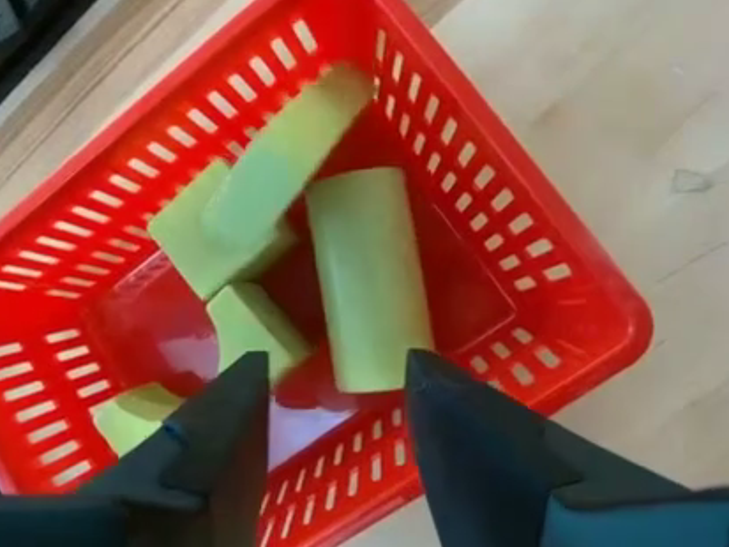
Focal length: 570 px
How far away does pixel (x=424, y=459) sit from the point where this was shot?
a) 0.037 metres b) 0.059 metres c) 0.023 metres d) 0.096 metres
d
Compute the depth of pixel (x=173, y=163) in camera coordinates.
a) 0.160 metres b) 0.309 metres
a
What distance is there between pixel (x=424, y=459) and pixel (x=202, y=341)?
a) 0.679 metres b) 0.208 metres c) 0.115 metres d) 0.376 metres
c
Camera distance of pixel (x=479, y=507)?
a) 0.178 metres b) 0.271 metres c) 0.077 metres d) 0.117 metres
c
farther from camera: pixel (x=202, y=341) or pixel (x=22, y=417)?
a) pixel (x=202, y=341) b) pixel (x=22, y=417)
a
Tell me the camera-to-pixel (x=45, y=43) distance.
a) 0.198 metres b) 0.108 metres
a
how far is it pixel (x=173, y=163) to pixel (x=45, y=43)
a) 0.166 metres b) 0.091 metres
b
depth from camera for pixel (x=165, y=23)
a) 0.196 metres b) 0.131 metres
a
